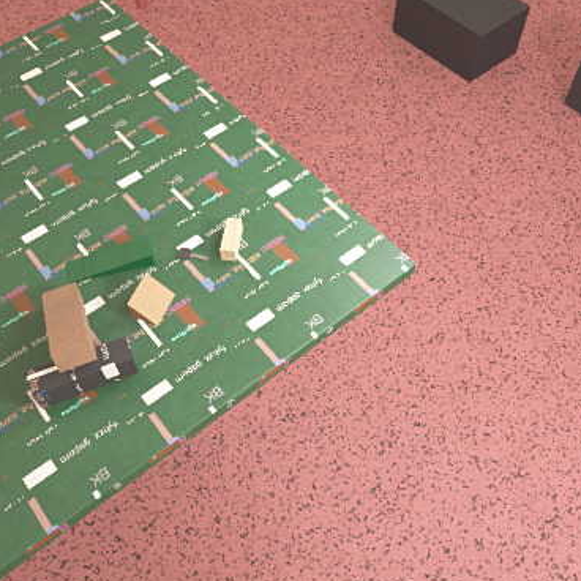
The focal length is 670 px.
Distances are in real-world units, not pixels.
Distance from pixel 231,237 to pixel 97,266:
21.3 centimetres
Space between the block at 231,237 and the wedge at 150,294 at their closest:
9.3 centimetres
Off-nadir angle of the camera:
33°
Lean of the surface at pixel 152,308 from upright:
48°
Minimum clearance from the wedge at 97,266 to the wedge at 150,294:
3.9 centimetres
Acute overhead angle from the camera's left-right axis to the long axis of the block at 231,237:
83°
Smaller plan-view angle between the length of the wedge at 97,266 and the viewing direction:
77°
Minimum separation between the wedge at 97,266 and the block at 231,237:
10.4 centimetres
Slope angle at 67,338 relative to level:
20°
